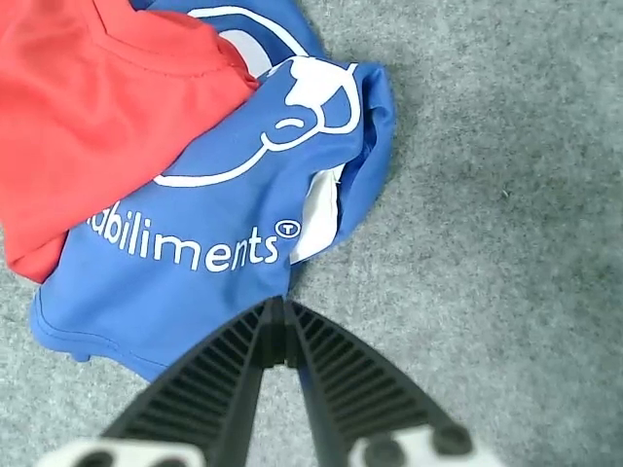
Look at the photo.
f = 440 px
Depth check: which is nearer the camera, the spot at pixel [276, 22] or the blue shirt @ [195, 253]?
Looks like the blue shirt @ [195, 253].

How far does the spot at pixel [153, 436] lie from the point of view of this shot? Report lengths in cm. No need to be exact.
The spot at pixel [153, 436] sits about 8 cm away.

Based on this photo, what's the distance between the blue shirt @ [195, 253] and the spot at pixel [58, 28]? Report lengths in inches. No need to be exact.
approx 5 in

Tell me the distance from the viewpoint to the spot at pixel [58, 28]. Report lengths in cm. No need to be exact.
About 22 cm from the camera.

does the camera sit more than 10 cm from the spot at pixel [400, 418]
No.

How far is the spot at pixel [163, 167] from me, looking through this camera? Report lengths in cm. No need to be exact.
It's roughly 19 cm from the lens.

